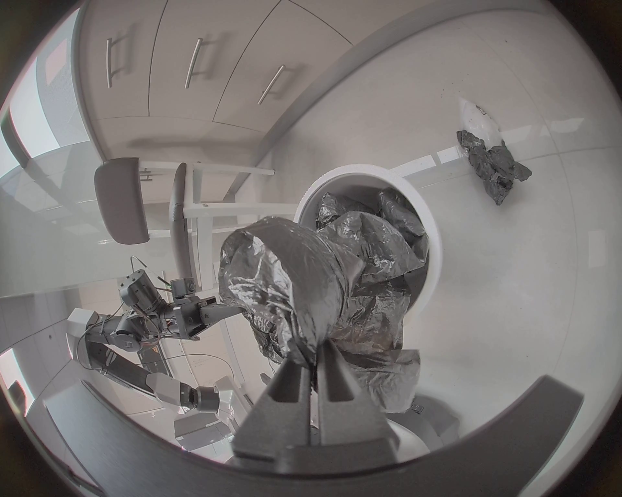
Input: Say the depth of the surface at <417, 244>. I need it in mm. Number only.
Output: 146
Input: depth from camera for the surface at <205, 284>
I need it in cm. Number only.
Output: 51.5
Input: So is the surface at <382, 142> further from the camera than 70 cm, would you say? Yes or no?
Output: no
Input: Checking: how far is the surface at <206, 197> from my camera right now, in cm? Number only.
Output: 106.6
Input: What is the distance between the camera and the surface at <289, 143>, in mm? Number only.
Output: 670
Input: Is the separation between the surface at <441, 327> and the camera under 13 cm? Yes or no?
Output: no
